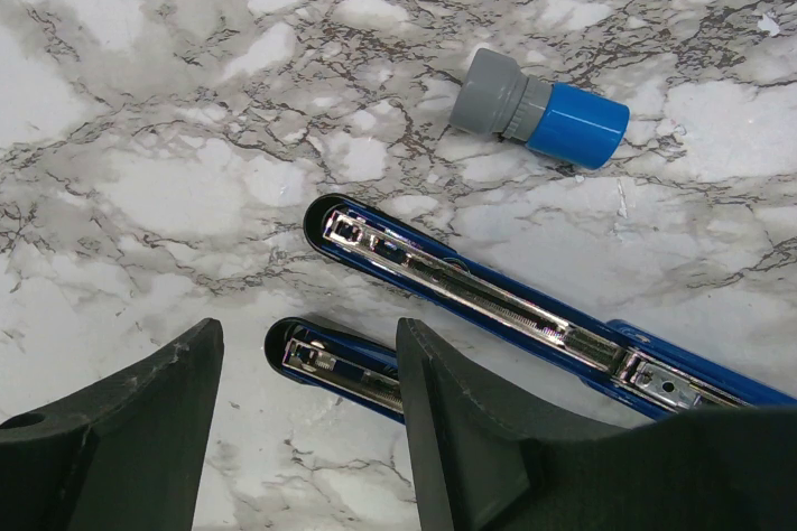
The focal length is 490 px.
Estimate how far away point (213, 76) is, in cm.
24.2
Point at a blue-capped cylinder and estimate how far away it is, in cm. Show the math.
Position in the image: (570, 122)
Opposite edges: (463, 84), (616, 146)
Size in the image = √((616 − 463)² + (146 − 84)²) = 165 px
Real size ≈ 6.4 cm
Distance from the camera = focal length × real size ÷ size in the image = 490 × 6.4 ÷ 165 = 19.0 cm
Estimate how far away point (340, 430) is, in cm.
24.0
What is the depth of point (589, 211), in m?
0.211
